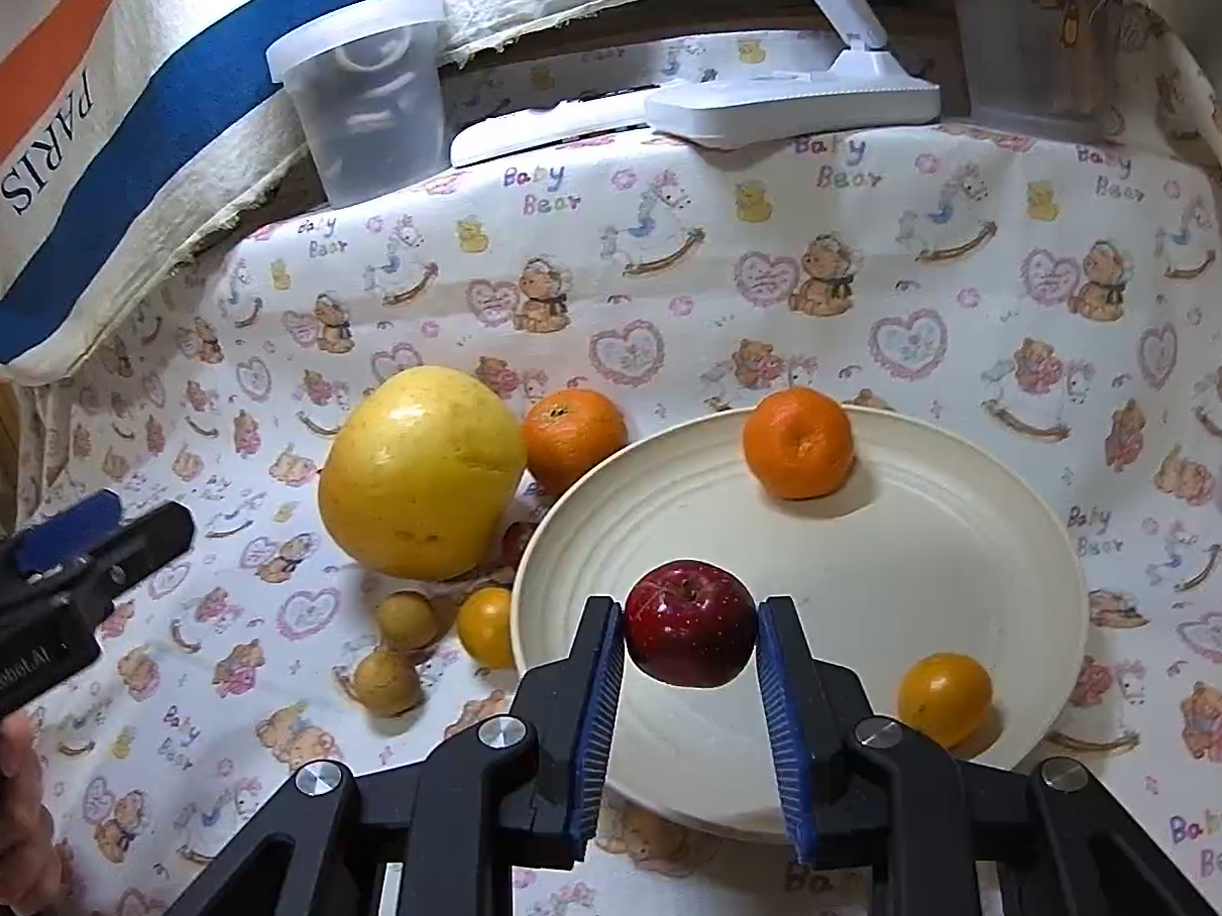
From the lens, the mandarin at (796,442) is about 24.1 centimetres away.
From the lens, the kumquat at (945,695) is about 14.9 centimetres away.
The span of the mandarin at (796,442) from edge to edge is 4.5 centimetres.
